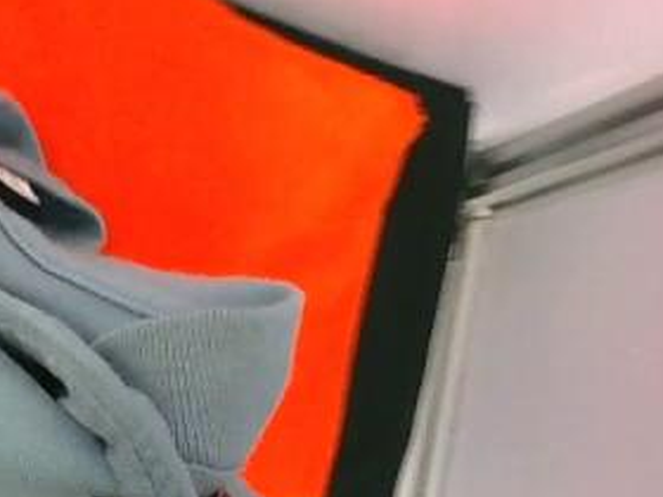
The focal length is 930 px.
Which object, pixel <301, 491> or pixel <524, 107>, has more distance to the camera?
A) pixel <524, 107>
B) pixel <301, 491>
A
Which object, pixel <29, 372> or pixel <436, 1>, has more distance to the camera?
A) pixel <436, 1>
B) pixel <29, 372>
A
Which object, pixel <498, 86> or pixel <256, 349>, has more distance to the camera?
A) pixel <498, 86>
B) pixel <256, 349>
A
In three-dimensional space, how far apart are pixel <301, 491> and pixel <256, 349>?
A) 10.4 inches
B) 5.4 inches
A
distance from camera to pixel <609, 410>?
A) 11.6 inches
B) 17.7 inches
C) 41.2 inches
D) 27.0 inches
B
